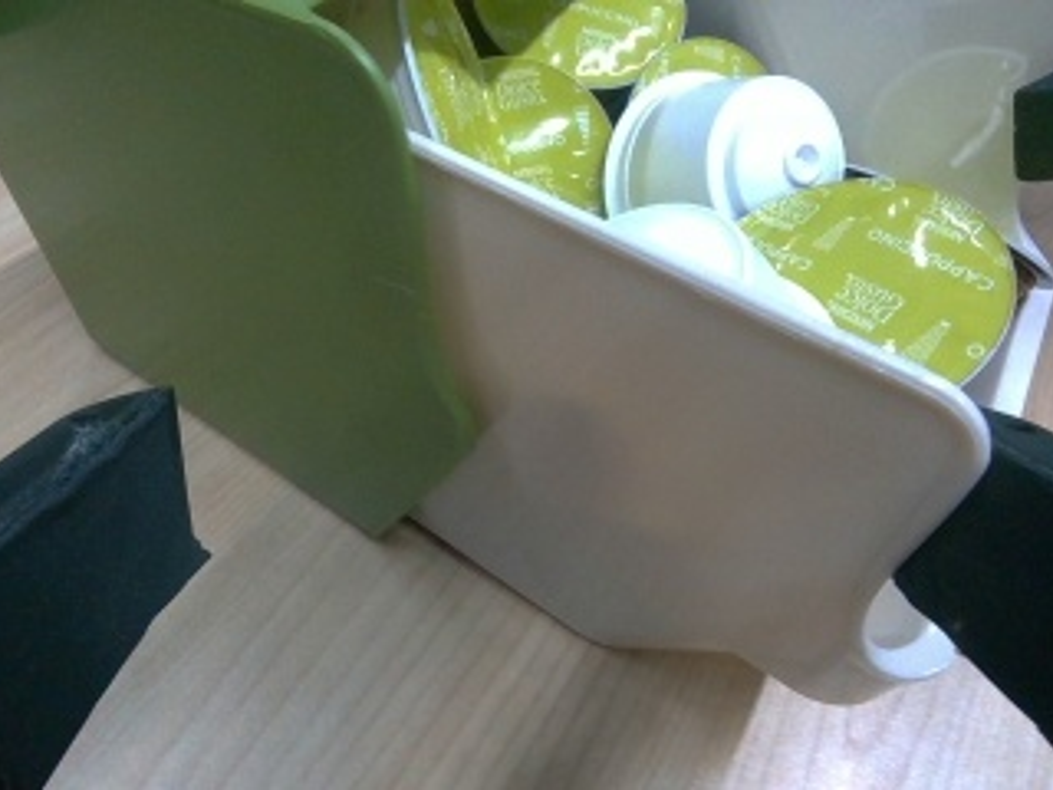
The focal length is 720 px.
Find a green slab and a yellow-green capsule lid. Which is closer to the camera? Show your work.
Green slab: at (189, 123), depth ≈ 11.3 cm
Yellow-green capsule lid: at (886, 245), depth ≈ 13.4 cm
Depths: 11.3 < 13.4
Closer to the camera: green slab
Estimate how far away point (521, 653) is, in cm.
16.7
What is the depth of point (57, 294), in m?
0.24
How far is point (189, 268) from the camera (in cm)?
14.7
